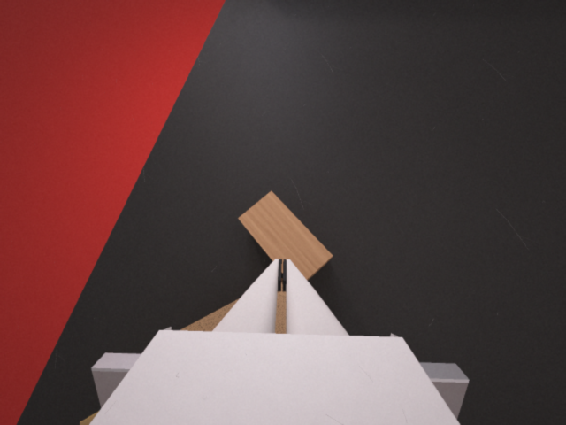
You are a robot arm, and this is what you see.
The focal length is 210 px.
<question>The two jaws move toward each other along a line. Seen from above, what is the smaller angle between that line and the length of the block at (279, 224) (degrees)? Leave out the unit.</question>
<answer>48</answer>
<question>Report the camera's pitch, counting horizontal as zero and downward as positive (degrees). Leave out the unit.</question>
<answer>69</answer>
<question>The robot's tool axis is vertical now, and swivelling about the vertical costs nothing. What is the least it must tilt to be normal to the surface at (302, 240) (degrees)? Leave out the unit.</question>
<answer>0</answer>
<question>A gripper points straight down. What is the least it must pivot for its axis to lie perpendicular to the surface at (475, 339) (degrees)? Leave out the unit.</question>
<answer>0</answer>
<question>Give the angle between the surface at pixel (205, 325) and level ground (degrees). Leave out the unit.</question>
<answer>0</answer>
